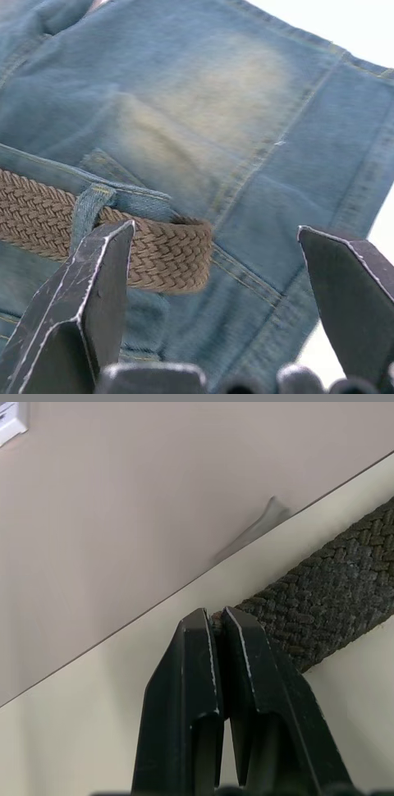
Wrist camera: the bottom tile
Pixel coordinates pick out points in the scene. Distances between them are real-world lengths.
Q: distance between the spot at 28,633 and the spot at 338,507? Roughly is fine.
6in.

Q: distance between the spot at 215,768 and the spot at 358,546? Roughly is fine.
3in.

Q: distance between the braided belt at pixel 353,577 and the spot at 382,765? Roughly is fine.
2in.

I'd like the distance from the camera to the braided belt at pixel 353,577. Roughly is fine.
4in.

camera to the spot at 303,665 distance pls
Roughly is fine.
4in.

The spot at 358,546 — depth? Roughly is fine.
4in.

